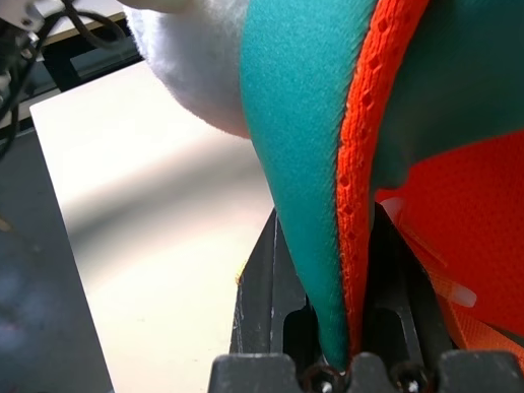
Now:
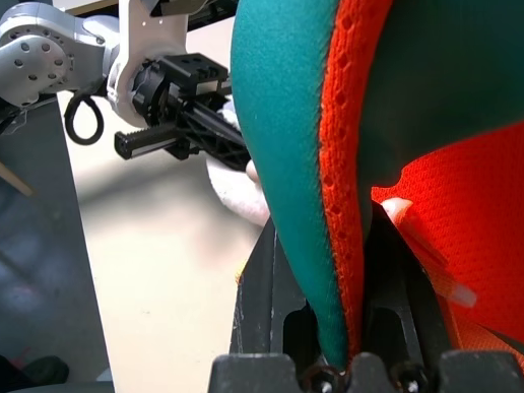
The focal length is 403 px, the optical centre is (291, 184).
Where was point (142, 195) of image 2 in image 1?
[135, 213]
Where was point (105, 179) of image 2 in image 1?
[95, 200]
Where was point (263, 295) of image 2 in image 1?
on the gripper
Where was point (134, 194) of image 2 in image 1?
[127, 213]
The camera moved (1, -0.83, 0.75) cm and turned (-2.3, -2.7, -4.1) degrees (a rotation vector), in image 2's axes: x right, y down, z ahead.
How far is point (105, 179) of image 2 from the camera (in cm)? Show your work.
Match in image 1: (95, 200)
Lens distortion: small
Without the rotation = (95, 200) rotated by (2.3, 2.7, 4.1) degrees = (118, 171)
Parallax in x = 118 - 105 = 13 px
Pixels from centre = 118 - 291 = -173 px
Depth = (focal length · move right - pixels from centre · move ahead) / parallax = (403 · 1 - (-173) · 0.75) / 13 = (403 - (-129.75)) / 13 = 532.75 / 13 = 41.0 cm
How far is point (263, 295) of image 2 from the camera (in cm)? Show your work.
Match in image 1: it moves with the camera, so can't triangulate
Depth by eye ≈ 8.3 cm
